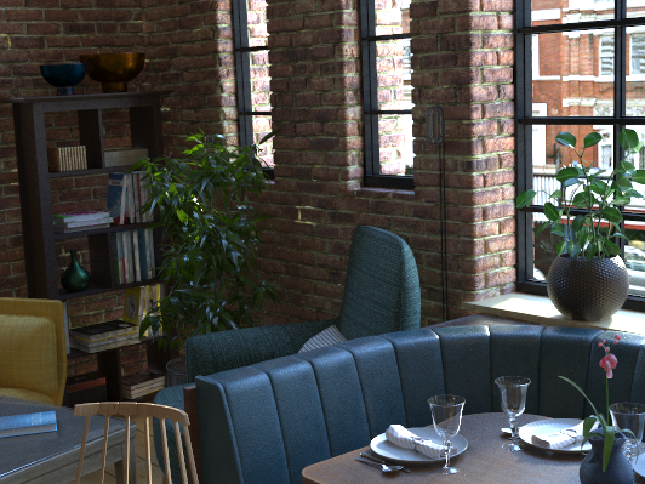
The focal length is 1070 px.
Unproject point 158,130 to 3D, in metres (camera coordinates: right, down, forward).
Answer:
(-0.84, -0.57, 5.44)

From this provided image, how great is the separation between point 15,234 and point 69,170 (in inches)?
19.2

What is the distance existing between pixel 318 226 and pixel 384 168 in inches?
16.4

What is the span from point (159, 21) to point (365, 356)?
2794 millimetres

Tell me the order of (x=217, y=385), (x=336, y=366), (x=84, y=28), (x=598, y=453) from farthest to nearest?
1. (x=84, y=28)
2. (x=336, y=366)
3. (x=217, y=385)
4. (x=598, y=453)

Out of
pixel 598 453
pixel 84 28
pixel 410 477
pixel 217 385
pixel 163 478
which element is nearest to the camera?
pixel 598 453

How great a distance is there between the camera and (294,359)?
337 cm

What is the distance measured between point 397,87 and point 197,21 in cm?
132

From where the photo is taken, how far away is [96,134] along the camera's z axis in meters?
5.27

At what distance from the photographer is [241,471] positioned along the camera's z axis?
3.12 metres

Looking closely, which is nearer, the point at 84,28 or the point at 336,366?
the point at 336,366

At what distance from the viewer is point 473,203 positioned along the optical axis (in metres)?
4.07

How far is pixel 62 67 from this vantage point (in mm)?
5046

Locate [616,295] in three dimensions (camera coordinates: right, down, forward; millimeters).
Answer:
(1007, 183, 3669)

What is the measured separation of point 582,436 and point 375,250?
1.37 meters

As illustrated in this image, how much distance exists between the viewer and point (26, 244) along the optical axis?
17.3 feet

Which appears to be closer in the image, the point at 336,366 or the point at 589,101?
the point at 336,366

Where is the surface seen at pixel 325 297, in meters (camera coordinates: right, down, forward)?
(0.01, 0.25, 4.83)

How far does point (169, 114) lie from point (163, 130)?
11cm

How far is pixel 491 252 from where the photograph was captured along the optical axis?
4.17m

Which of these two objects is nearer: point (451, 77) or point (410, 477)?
point (410, 477)

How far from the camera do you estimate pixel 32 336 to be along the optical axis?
15.5 ft

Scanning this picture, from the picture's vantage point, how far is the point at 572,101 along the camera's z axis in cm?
400
